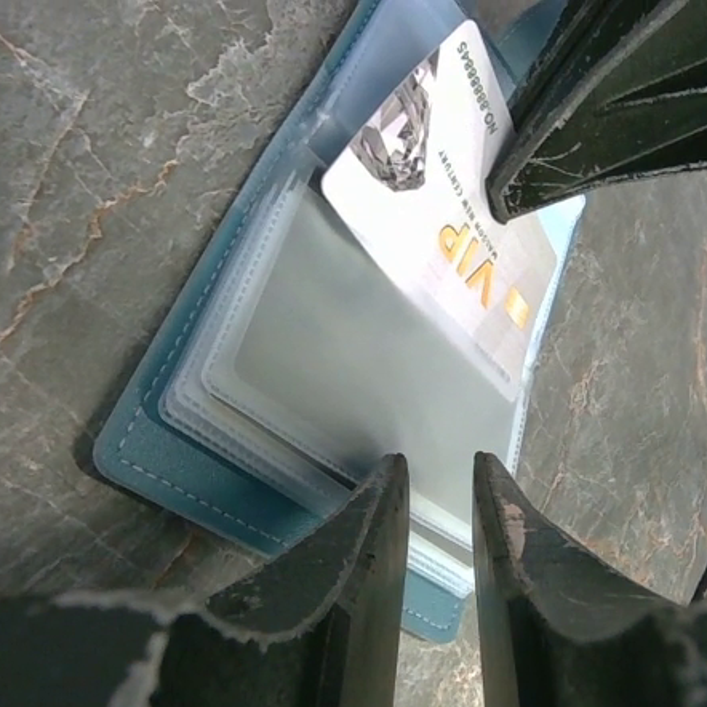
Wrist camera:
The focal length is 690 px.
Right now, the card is six centimetres from the gripper tips.
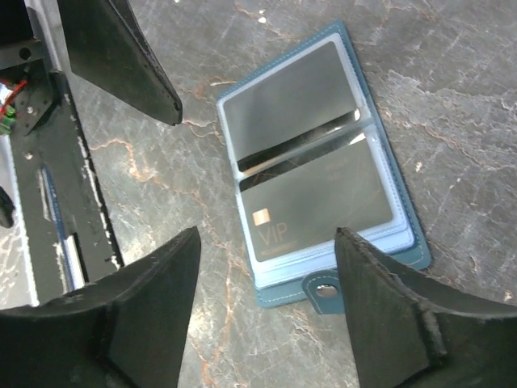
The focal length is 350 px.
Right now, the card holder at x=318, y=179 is six centimetres from the gripper tips.
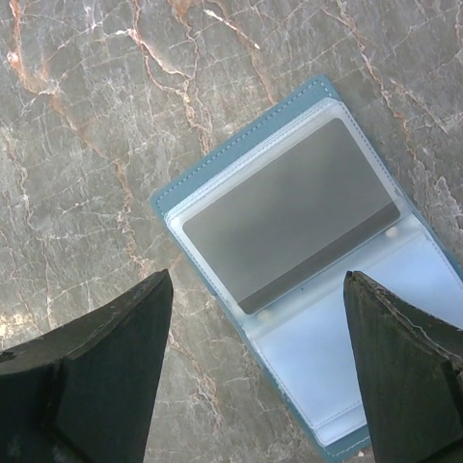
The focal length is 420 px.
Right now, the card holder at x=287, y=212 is five centimetres from the gripper tips.
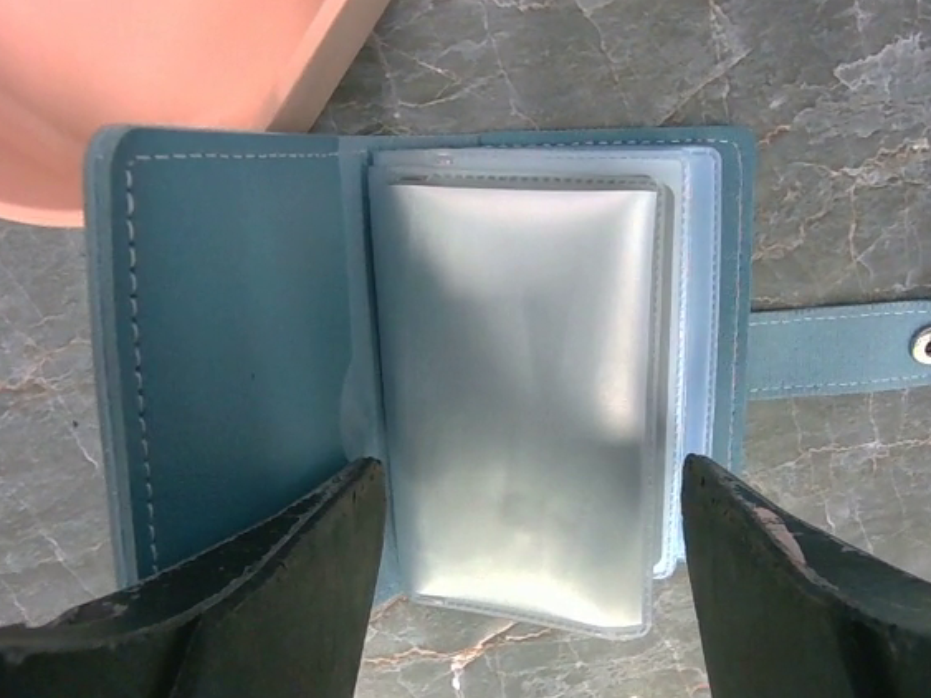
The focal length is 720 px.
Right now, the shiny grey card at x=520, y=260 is four centimetres from the gripper tips.
